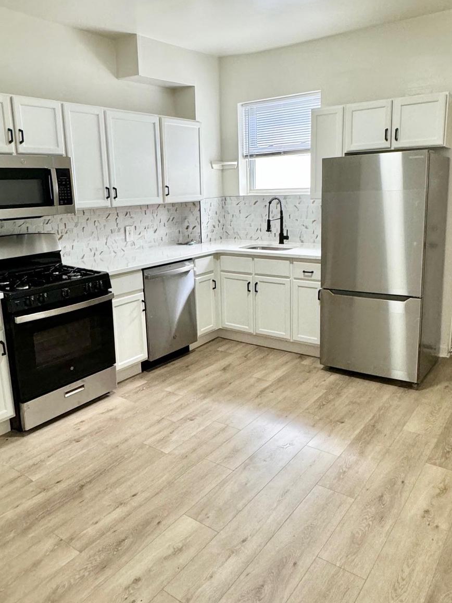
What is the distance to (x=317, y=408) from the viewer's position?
3229 millimetres

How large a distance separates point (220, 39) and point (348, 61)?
3.75 ft

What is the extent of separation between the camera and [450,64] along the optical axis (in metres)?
3.56

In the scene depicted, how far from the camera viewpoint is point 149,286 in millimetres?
3733

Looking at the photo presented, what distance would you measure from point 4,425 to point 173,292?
1628 millimetres

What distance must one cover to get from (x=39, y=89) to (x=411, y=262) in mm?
2989

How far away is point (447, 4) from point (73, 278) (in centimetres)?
334

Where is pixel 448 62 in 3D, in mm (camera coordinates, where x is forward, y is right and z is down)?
(3562, 1718, -1853)

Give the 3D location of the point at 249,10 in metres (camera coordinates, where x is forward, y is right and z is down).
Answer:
(3.33, 0.17, -2.13)

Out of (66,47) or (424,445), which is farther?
(66,47)

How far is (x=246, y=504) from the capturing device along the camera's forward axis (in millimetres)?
2297

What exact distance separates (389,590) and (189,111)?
13.7 ft

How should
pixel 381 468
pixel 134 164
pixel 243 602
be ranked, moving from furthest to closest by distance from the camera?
pixel 134 164 > pixel 381 468 > pixel 243 602

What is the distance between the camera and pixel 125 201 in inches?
150

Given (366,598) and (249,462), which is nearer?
(366,598)

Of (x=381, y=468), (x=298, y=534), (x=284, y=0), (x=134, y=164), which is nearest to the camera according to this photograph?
(x=298, y=534)

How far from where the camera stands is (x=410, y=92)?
3.75 m

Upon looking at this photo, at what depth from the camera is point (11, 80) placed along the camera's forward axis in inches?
127

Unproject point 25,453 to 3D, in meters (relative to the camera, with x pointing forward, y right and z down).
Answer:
(2.75, -1.18, 0.89)

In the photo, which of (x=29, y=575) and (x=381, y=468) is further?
(x=381, y=468)

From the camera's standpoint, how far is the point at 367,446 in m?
2.74

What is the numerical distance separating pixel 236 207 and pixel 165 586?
12.6ft

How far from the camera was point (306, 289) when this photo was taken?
3965 mm
